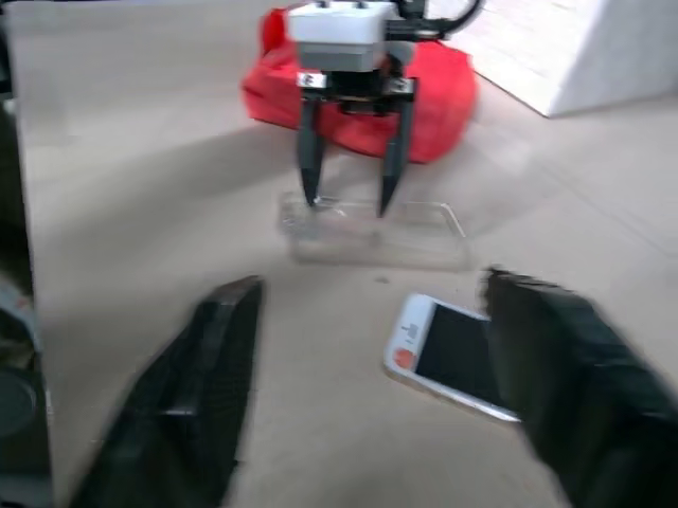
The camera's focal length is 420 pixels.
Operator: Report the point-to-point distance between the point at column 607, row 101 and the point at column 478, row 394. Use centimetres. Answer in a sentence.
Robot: A straight line from the point at column 607, row 101 to the point at column 478, row 394 would be 41.2 cm long.
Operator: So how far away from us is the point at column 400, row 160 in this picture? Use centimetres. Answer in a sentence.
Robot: Looking through the camera, the point at column 400, row 160 is about 26.7 cm away.
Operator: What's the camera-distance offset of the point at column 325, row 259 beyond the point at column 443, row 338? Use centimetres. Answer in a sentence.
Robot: The additional distance from the camera to the point at column 325, row 259, beyond the point at column 443, row 338, is 3.5 cm.
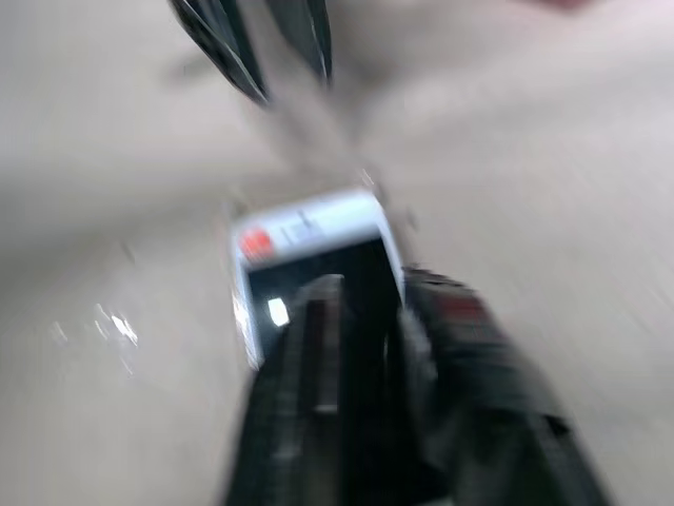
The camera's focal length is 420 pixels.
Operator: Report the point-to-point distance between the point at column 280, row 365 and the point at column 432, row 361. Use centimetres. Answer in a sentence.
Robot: A straight line from the point at column 280, row 365 to the point at column 432, row 361 would be 2.4 cm long.
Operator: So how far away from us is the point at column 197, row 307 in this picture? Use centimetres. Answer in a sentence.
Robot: Looking through the camera, the point at column 197, row 307 is about 15.4 cm away.
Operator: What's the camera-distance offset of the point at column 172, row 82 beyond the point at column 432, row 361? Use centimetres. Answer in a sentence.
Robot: The additional distance from the camera to the point at column 172, row 82, beyond the point at column 432, row 361, is 12.1 cm.
